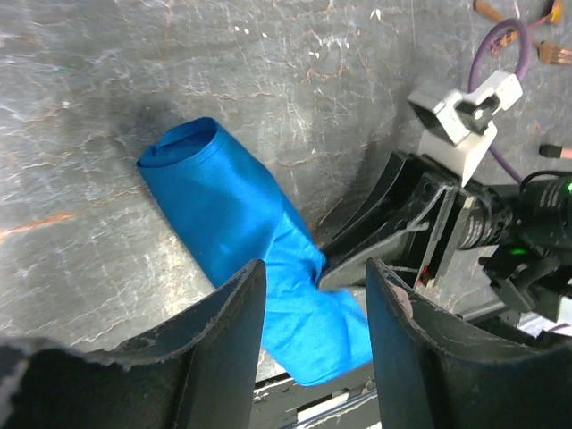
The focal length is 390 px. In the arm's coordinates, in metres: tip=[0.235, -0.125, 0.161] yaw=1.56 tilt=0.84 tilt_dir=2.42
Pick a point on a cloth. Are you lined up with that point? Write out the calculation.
Cloth: pixel (235, 219)
Spot straight below the gripper: (220, 212)
Gap right in the image: about 0.008 m
Gap up in the image: about -0.006 m
Image right, in the arm's axes = (cos(yaw), sin(yaw)) = (cos(1.56), sin(1.56)) = (0.011, 1.000)
Image up, in the arm's axes = (-sin(yaw), cos(yaw)) = (-1.000, 0.011)
Move = gap right * image right + gap up * image up = 0.008 * (0.011, 1.000) + (-0.006) * (-1.000, 0.011) = (0.006, 0.008) m
Target = tip + move = (0.235, -0.125) + (0.006, 0.008) = (0.241, -0.117) m
Length of the move = sqrt(0.006^2 + 0.008^2) = 0.010 m
Lined up (within 0.02 m)? 0.010 < 0.02, so yes
